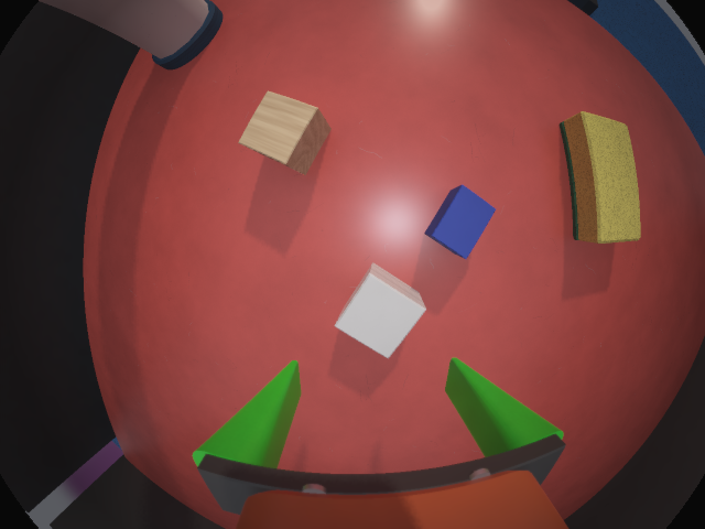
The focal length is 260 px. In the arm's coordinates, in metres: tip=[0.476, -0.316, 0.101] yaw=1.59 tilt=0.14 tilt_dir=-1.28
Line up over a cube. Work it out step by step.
Cube: pixel (381, 311)
Where the gripper would land: (379, 331)
Error right in the image ≈ 0.000 m
Error up in the image ≈ 0.013 m
Image right, in the arm's axes = (cos(yaw), sin(yaw)) = (cos(1.59), sin(1.59)) = (-0.019, 1.000)
Image up, in the arm's axes = (-sin(yaw), cos(yaw)) = (-1.000, -0.019)
Move = error right * image right + error up * image up = 0.000 * (-0.019, 1.000) + 0.013 * (-1.000, -0.019) = (-0.013, 0.000) m
Goal = tip + move = (0.476, -0.316) + (-0.013, 0.000) = (0.463, -0.316) m
Length of the move = sqrt((-0.013)^2 + 0.000^2) = 0.013 m
Lined up before the move (within 0.02 m)? 0.013 < 0.02, so yes
